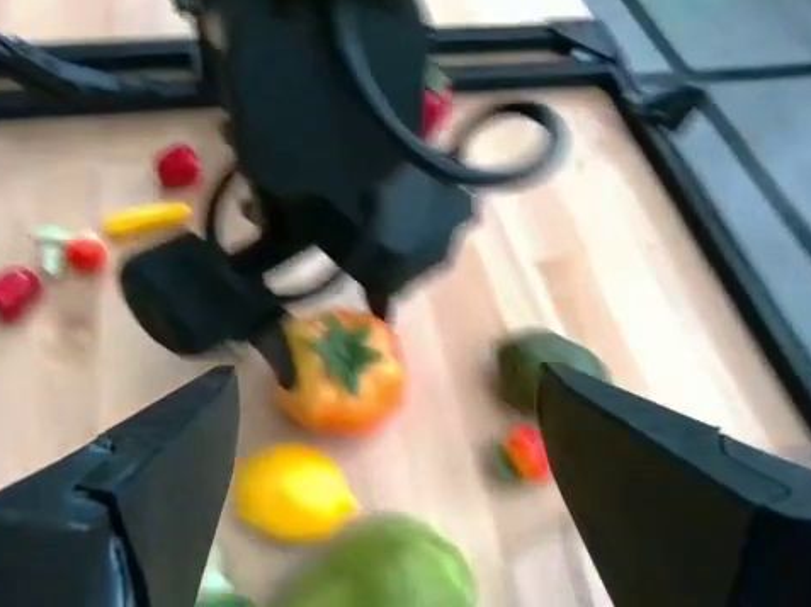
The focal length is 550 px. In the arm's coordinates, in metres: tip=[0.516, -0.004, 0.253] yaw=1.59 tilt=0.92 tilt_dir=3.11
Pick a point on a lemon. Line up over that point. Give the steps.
Lemon: pixel (298, 504)
Where the gripper would land: (319, 555)
Error right in the image ~ -0.013 m
Error up in the image ~ 0.022 m
Image right, in the arm's axes = (cos(yaw), sin(yaw)) = (cos(1.59), sin(1.59)) = (-0.019, 1.000)
Image up, in the arm's axes = (-sin(yaw), cos(yaw)) = (-1.000, -0.019)
Move = error right * image right + error up * image up = -0.013 * (-0.019, 1.000) + 0.022 * (-1.000, -0.019) = (-0.022, -0.013) m
New position = tip + move = (0.516, -0.004) + (-0.022, -0.013) = (0.494, -0.017) m
Distance to move = sqrt((-0.022)**2 + (-0.013)**2) = 0.026 m
Lined up before moving (within 0.02 m)? 0.026 >= 0.02, so no
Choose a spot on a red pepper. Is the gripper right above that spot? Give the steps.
Red pepper: pixel (11, 291)
Where the gripper would land: (319, 555)
Error right in the image ~ -0.204 m
Error up in the image ~ 0.155 m
Image right, in the arm's axes = (cos(yaw), sin(yaw)) = (cos(1.59), sin(1.59)) = (-0.019, 1.000)
Image up, in the arm's axes = (-sin(yaw), cos(yaw)) = (-1.000, -0.019)
Move = error right * image right + error up * image up = -0.204 * (-0.019, 1.000) + 0.155 * (-1.000, -0.019) = (-0.151, -0.207) m
New position = tip + move = (0.516, -0.004) + (-0.151, -0.207) = (0.365, -0.211) m
Distance to move = sqrt((-0.151)**2 + (-0.207)**2) = 0.256 m
Lined up (within 0.02 m)? 0.256 >= 0.02, so no
